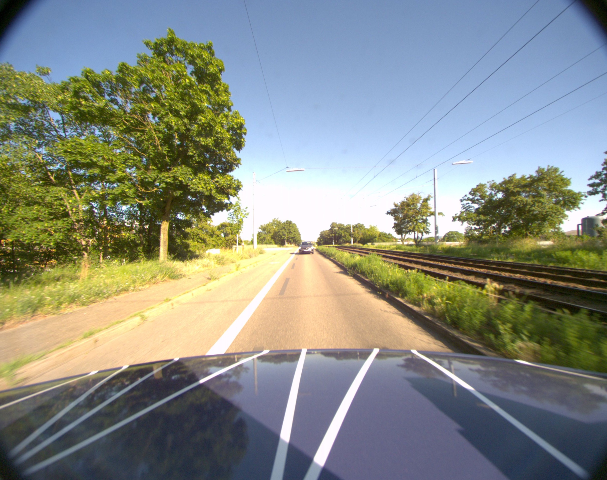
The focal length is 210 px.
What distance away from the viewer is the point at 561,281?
245 inches

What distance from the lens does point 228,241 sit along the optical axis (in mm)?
33534

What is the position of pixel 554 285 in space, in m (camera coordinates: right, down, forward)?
(7.51, 1.28, 6.40)

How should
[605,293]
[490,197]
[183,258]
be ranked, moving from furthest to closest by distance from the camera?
1. [490,197]
2. [183,258]
3. [605,293]

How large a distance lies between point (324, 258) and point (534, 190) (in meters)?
24.9

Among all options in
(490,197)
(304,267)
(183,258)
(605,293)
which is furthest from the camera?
(490,197)

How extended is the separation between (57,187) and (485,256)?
24756 millimetres

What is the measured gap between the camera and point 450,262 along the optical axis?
13.0 metres

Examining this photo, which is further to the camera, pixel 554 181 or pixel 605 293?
pixel 554 181

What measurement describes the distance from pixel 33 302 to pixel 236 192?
7.49 m

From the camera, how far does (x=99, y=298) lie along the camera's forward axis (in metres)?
5.67

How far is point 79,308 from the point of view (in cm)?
522

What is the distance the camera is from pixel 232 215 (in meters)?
21.9

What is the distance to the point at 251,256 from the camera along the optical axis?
2060 cm

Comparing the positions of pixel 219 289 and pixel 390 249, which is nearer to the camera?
pixel 219 289

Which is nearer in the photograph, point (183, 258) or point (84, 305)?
point (84, 305)

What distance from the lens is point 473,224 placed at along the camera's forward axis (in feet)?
103

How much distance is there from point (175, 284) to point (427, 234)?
117ft

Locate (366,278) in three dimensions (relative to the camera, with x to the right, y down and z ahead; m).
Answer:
(2.28, 1.32, 7.82)

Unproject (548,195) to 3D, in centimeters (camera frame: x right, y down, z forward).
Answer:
(2772, -535, 2422)

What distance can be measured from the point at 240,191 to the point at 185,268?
17.4ft

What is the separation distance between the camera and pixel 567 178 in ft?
71.8

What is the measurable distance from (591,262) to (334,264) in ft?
36.0
